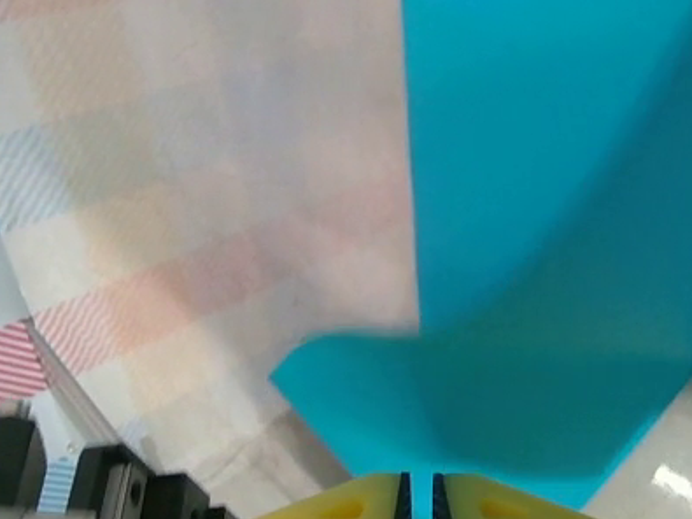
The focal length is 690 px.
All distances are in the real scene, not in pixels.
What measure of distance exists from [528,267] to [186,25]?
0.11 meters

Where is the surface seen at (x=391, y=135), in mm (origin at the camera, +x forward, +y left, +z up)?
(124, -8, 22)

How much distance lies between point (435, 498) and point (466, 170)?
1.91 inches

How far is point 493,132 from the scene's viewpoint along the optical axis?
9.8 cm

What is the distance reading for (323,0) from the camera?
12.4 cm

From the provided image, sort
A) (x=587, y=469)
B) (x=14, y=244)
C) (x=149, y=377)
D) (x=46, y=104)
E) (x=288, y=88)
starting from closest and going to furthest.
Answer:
(x=587, y=469) < (x=288, y=88) < (x=46, y=104) < (x=149, y=377) < (x=14, y=244)

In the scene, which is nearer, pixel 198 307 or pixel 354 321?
pixel 354 321

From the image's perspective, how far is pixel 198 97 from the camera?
182mm

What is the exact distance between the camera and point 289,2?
0.435 feet

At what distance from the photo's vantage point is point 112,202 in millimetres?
282

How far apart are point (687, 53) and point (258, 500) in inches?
9.94

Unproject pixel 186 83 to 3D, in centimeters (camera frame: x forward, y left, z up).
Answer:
(18.4, 4.2, 4.6)

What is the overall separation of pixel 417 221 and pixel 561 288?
3.3 cm

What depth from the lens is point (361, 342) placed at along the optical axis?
6.27 inches

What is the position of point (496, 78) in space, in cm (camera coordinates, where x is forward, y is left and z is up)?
(9.4, -2.1, 2.5)

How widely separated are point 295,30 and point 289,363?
0.314 ft

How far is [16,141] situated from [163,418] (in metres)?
0.17

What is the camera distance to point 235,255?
0.665ft

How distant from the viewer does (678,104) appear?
0.07 metres

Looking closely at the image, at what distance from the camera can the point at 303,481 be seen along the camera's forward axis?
23.0 centimetres

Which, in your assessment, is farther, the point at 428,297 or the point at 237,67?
the point at 237,67

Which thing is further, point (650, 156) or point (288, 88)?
point (288, 88)

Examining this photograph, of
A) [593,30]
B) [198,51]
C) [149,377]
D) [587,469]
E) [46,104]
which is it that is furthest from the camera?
[149,377]
